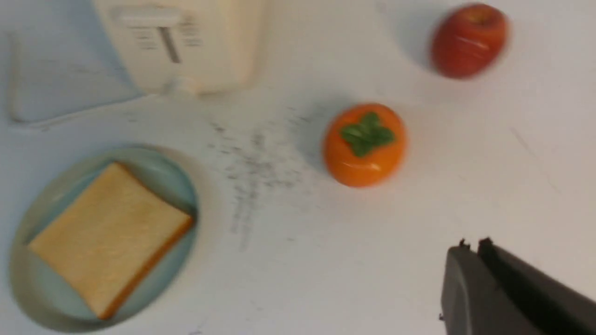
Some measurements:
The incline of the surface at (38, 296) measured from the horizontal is 29 degrees.
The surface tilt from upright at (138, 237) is 85 degrees.
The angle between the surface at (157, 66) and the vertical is 2 degrees.
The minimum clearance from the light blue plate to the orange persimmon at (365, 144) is 14cm.
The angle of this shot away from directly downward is 27 degrees.
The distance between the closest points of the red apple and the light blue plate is 29cm.
